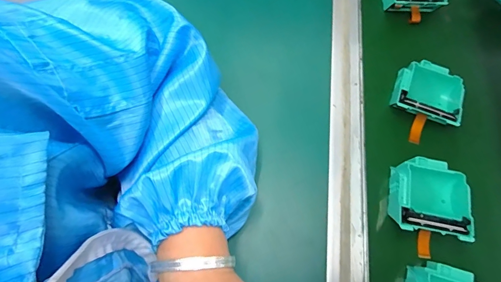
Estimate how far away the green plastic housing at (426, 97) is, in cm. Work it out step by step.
Opposite edges: (396, 78), (463, 102)
Real size ≈ 8.6 cm
Size in the image = √((463 - 396)² + (102 - 78)²) = 71 px
Focal length ≈ 350 px
Depth = focal length × real size / size in the image = 350 × 8.6 / 71 = 42.4 cm
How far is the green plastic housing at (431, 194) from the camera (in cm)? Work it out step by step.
Opposite edges: (387, 203), (471, 203)
Real size ≈ 9.0 cm
Size in the image = 471 - 387 = 84 px
Depth = focal length × real size / size in the image = 350 × 9.0 / 84 = 37.5 cm
